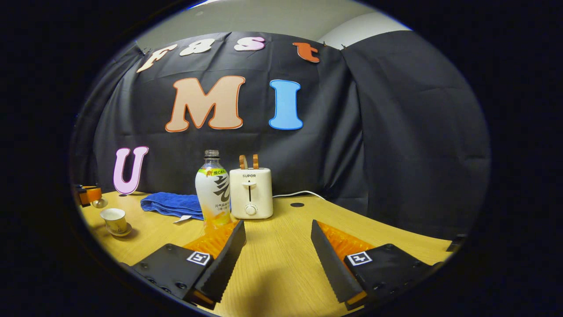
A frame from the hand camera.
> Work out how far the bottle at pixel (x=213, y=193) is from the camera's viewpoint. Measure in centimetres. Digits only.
21
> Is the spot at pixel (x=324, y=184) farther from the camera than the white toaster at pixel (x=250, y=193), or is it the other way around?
spot at pixel (x=324, y=184)
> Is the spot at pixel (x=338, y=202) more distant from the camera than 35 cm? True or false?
true
